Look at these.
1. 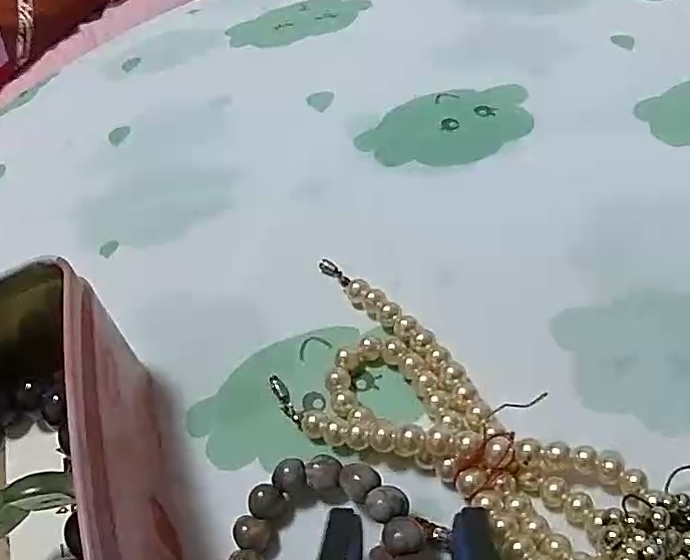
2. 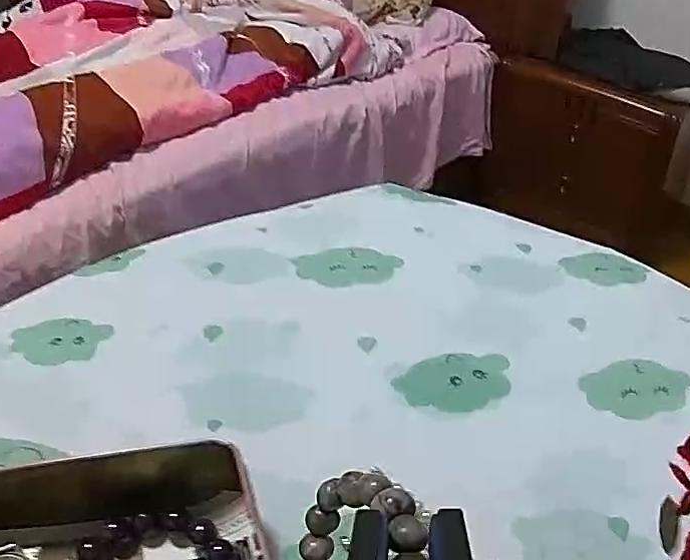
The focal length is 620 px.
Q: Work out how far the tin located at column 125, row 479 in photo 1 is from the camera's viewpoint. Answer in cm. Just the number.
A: 12.1
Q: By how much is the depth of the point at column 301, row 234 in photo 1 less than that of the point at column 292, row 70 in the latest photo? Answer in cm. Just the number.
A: 105.3
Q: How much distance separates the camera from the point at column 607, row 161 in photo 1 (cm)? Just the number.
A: 19.5
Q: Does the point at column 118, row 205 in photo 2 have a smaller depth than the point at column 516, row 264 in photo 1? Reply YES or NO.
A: NO.
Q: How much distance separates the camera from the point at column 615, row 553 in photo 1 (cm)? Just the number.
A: 11.0
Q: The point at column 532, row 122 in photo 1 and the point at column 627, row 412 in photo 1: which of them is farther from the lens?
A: point at column 532, row 122 in photo 1
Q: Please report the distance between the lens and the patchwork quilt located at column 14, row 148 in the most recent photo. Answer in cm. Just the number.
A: 81.0
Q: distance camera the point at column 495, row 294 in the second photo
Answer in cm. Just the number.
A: 39.2
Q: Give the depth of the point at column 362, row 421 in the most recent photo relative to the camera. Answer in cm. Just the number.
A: 30.7
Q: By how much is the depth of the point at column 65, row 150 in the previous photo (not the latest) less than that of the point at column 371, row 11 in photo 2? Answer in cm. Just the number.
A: 134.2
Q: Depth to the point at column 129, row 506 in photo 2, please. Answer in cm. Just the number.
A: 24.4
